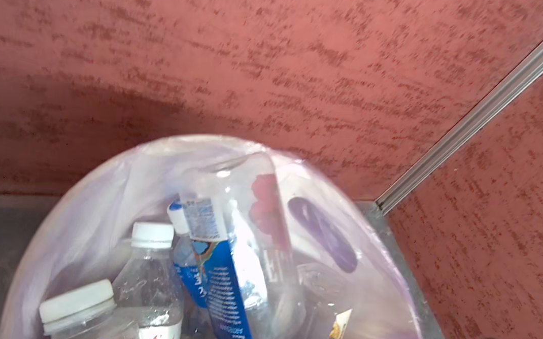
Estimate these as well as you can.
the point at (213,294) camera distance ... 25cm.
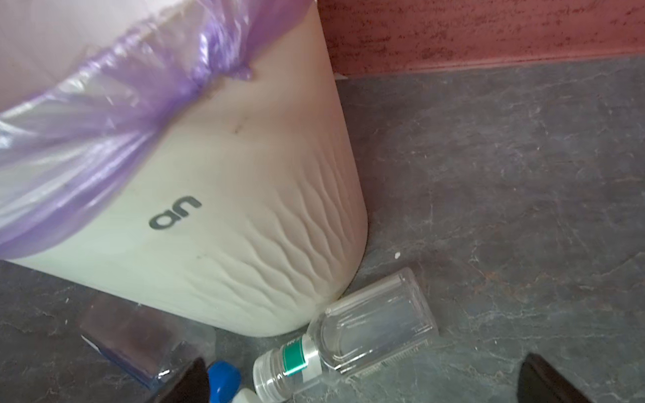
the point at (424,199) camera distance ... 38cm.
